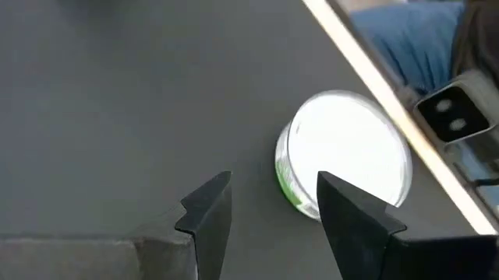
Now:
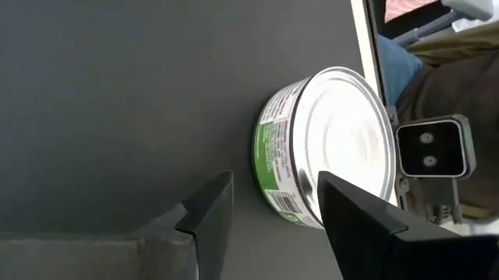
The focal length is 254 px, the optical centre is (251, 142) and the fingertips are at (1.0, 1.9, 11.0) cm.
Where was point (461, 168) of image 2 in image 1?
[487, 122]
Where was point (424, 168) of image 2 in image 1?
[457, 132]
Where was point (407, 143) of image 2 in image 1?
[430, 115]
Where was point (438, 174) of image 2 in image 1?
[473, 133]
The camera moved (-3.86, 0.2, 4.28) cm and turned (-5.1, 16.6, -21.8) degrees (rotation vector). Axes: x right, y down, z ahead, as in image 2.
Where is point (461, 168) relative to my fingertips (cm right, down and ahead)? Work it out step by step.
In image 1: (487, 122)
Lens distortion: small
With the camera's turn undone = (487, 122) rotated by (5.1, -16.6, 21.8) degrees = (374, 166)
Shift in x = 374 - 461 = -87 px
Pixels from centre = 374 - 251 = 123 px
Depth = (focal length * move right - pixels from centre * move ahead) / shift = (254 * (-3.86) - 123 * 4.28) / (-87) = (-980.44 - 526.44) / (-87) = -1506.88 / (-87) = 17.3 cm
Right of the camera ~ 14.5 cm
Down from the camera ~ 1.8 cm
From the fingertips = (right, down, depth) - fingertips = (14.5, 1.8, 17.3) - (1.0, 1.9, 11.0) = (13.5, -0.1, 6.3) cm
Between the fingers? no
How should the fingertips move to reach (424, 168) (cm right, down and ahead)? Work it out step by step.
In image 1: (457, 132)
Lens distortion: small
With the camera's turn undone = (457, 132) rotated by (5.1, -16.6, 21.8) degrees = (352, 165)
Shift in x = 352 - 424 = -72 px
Pixels from centre = 352 - 251 = 101 px
Depth = (focal length * move right - pixels from centre * move ahead) / shift = (254 * (-3.86) - 101 * 4.28) / (-72) = (-980.44 - 432.28) / (-72) = -1412.72 / (-72) = 19.6 cm
Right of the camera ~ 13.6 cm
Down from the camera ~ 2.0 cm
From the fingertips = (right, down, depth) - fingertips = (13.6, 2.0, 19.6) - (1.0, 1.9, 11.0) = (12.6, 0.1, 8.6) cm
Between the fingers? no
